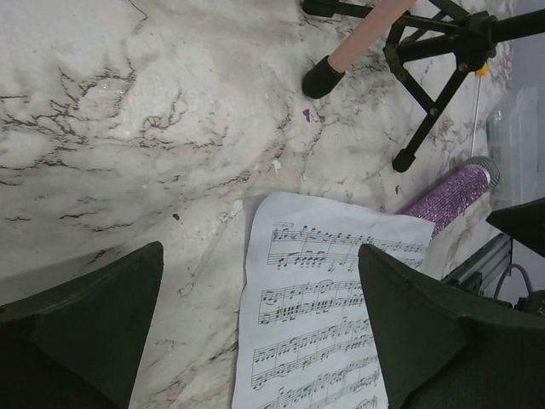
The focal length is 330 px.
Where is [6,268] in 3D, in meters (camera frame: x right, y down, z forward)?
(-0.102, 0.023, 0.125)

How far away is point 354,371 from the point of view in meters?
0.310

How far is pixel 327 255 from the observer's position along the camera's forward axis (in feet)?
0.848

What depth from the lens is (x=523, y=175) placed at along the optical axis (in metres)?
0.569

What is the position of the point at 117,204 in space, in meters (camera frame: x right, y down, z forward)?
(-0.072, -0.002, 0.152)

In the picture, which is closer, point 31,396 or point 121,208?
point 31,396

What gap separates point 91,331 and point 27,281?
61 millimetres

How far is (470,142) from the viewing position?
48.6 centimetres

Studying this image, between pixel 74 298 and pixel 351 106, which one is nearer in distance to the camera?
pixel 74 298

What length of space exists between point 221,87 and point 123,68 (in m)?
0.053

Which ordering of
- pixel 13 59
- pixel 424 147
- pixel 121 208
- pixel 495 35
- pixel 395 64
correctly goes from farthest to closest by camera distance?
pixel 424 147 > pixel 395 64 > pixel 495 35 > pixel 121 208 > pixel 13 59

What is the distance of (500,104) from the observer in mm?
558

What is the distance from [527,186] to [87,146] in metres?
0.701

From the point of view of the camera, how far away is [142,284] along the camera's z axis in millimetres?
126

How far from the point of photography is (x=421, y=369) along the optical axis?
0.285ft

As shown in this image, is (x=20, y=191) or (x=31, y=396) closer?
(x=31, y=396)

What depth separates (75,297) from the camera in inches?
3.37

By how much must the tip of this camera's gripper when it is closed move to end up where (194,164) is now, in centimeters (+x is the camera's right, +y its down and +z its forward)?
(-3.6, -4.2, 2.8)

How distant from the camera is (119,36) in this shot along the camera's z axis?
0.146 m

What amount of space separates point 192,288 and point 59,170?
3.45 inches

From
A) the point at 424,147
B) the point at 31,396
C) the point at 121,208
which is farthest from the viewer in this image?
the point at 424,147

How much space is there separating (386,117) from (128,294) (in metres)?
0.275

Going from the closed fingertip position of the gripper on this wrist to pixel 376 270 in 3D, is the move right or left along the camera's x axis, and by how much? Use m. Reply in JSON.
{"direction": "right", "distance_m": 0.044}

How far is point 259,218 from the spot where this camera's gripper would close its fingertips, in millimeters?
59

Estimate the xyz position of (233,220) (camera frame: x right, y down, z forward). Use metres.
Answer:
(-0.025, 0.007, 0.199)

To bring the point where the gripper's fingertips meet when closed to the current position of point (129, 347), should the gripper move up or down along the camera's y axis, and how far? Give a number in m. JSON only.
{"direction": "down", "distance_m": 0.029}

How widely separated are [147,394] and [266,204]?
12.1 centimetres
